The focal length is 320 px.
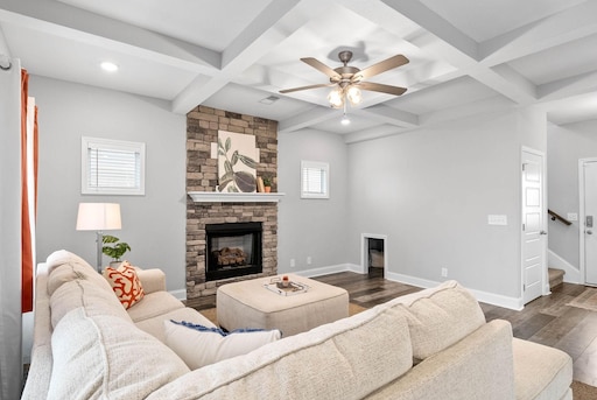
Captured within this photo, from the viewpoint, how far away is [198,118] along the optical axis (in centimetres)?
455

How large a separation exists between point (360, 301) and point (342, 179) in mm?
2711

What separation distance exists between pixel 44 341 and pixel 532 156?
17.6 feet

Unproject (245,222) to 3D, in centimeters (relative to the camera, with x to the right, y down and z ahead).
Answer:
(-83, 35, 502)

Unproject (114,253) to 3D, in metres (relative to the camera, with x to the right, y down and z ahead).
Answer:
(-1.94, 0.57, 3.37)

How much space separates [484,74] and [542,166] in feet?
8.16

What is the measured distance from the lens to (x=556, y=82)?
3639mm

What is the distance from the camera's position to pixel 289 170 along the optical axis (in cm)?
560

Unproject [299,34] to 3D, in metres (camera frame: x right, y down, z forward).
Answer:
(0.00, -1.39, 2.70)

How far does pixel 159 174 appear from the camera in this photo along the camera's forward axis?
13.9 ft

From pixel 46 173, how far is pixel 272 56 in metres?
2.78

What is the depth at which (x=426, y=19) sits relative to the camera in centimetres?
232

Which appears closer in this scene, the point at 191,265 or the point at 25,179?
the point at 25,179

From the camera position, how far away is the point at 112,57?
3092 millimetres

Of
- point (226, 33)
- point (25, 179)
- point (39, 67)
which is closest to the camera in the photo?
point (25, 179)

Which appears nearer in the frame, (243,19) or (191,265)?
(243,19)

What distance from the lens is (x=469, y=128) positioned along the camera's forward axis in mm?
4569

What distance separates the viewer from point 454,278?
4684 millimetres

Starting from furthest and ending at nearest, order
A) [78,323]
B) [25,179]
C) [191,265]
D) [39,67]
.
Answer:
1. [191,265]
2. [39,67]
3. [25,179]
4. [78,323]

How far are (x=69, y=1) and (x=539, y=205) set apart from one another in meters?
5.74

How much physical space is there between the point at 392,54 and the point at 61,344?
3.21 metres

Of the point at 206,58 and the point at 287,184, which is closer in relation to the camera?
the point at 206,58

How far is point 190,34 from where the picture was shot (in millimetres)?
2692
